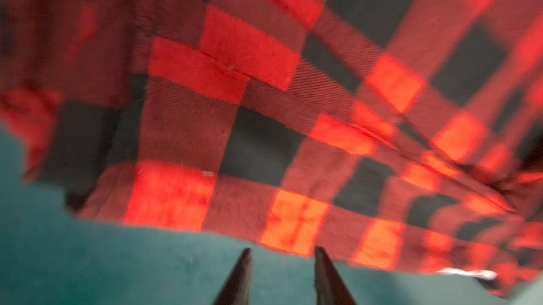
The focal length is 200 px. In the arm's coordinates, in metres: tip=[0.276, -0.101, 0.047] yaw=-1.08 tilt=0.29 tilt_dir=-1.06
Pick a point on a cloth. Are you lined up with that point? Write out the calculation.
Cloth: at (344, 113)
Spot straight below the gripper: (263, 206)
Gap right in the picture ≈ 0.052 m
Gap up in the picture ≈ 0.052 m
Picture right, in the arm's axes = (cos(yaw), sin(yaw)) = (cos(-1.08), sin(-1.08)) = (0.471, -0.882)
Picture up, in the arm's axes = (-sin(yaw), cos(yaw)) = (0.882, 0.471)
Move = gap right × picture right + gap up × picture up = 0.052 × (0.471, -0.882) + 0.052 × (0.882, 0.471) = (0.070, -0.021) m
Goal = tip + move = (0.276, -0.101) + (0.070, -0.021) = (0.346, -0.122) m
Distance to move = √(0.070² + (-0.021)²) = 0.073 m
Lined up (within 0.02 m)? 0.073 ≥ 0.02, so no
